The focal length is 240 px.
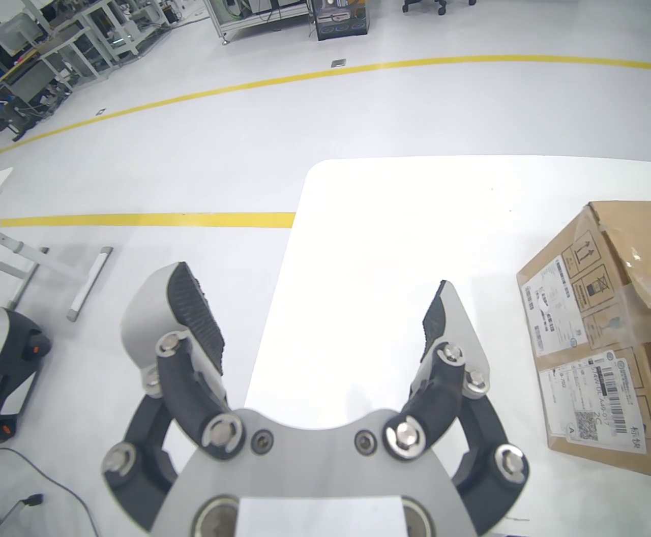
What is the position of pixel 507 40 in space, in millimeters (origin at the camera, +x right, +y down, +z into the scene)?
(1436, -1728, 1632)

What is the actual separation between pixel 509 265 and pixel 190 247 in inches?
55.29

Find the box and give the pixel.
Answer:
(585, 330)

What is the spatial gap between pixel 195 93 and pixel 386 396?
282.1 centimetres

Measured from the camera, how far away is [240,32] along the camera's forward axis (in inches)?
101.84

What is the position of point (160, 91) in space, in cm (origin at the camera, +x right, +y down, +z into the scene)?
(-157.1, -179.2, 231.6)

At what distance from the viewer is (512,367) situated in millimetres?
310

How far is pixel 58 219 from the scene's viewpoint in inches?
68.69

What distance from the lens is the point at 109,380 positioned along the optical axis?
3.520 ft

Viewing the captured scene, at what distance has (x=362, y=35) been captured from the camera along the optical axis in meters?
2.017

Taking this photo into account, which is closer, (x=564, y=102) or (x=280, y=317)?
(x=280, y=317)

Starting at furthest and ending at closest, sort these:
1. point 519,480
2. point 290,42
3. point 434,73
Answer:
point 290,42 > point 434,73 > point 519,480

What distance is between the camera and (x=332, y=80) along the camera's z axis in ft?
5.855

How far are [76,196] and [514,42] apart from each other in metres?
3.601

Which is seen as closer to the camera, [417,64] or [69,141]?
[417,64]

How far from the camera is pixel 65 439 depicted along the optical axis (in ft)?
3.222

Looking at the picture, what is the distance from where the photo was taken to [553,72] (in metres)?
1.402

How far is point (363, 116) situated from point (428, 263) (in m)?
1.502

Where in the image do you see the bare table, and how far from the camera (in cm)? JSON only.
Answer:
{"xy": [381, 229], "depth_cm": 44.5}
